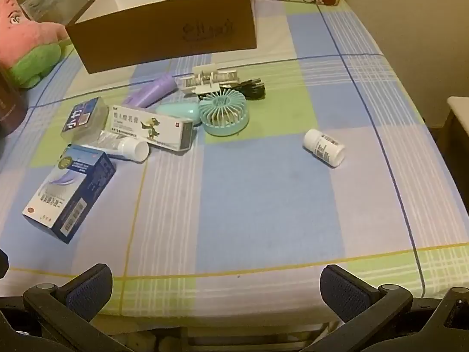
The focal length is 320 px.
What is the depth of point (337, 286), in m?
0.109
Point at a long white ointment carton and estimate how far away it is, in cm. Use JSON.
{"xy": [151, 126], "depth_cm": 40.4}
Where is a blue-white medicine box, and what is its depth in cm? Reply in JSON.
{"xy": [71, 191], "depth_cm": 35.1}
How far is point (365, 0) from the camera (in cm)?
77.6
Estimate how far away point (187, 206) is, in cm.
35.9
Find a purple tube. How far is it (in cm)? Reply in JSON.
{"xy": [151, 90], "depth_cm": 47.9}
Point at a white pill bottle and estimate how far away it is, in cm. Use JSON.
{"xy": [324, 147], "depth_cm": 34.3}
